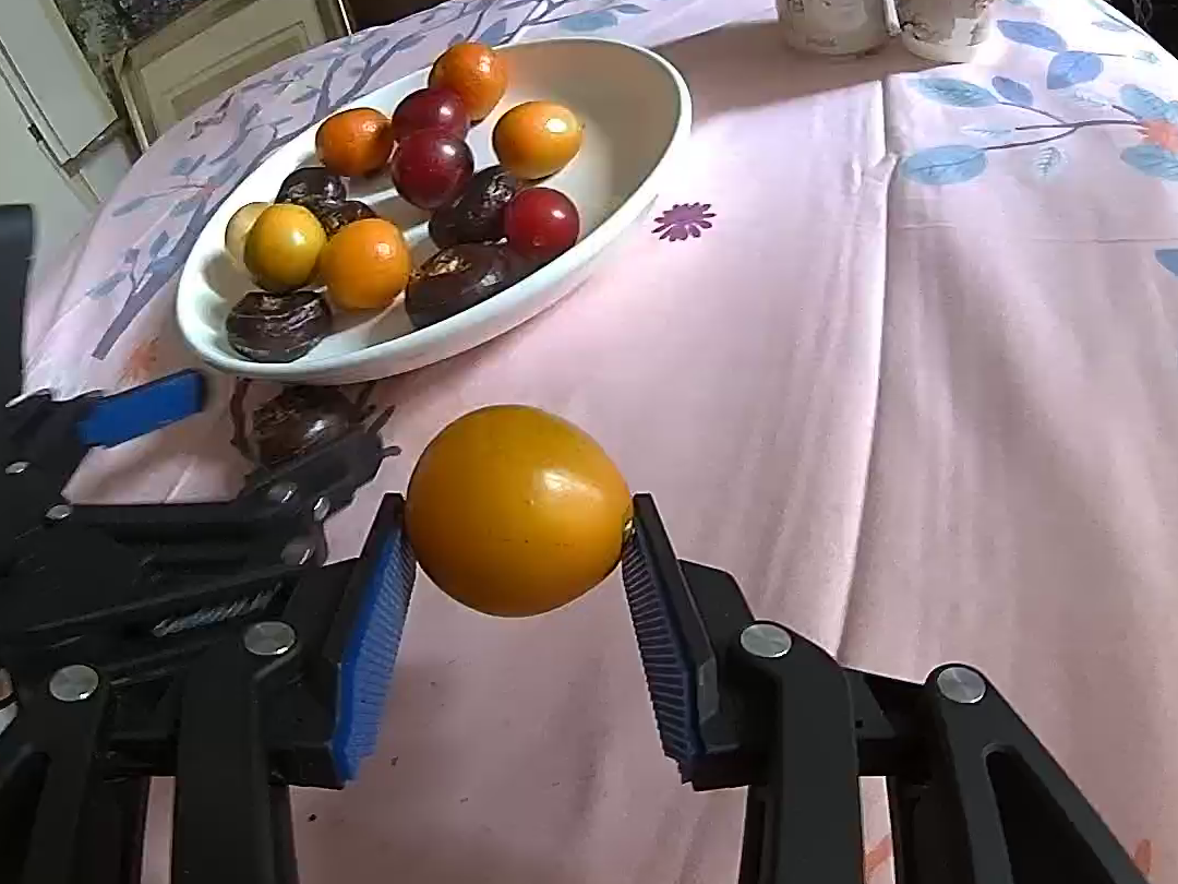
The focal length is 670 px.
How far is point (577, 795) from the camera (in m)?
0.129
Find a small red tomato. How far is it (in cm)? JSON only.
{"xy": [543, 223], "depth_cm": 23.9}
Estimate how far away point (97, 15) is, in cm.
127.5
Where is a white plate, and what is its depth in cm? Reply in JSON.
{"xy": [627, 94], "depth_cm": 31.0}
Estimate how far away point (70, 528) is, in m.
0.130
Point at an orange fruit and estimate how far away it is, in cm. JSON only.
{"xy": [518, 508], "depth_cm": 10.1}
